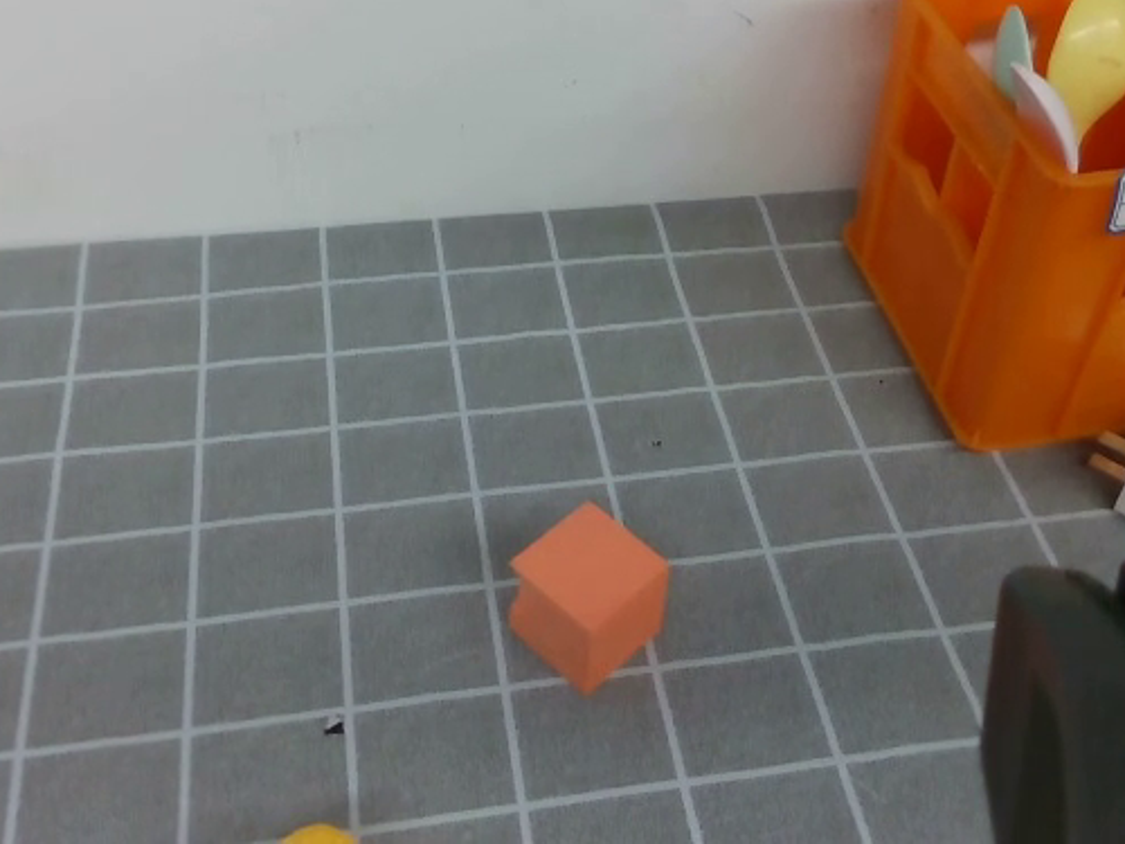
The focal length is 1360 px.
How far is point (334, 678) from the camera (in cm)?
44.3
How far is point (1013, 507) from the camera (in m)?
0.506
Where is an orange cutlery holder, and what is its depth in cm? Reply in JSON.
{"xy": [1045, 298], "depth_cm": 46.7}
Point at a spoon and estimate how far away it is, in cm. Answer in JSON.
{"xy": [1101, 46], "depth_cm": 48.5}
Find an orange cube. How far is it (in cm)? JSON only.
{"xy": [586, 613], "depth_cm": 42.0}
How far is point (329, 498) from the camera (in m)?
0.498
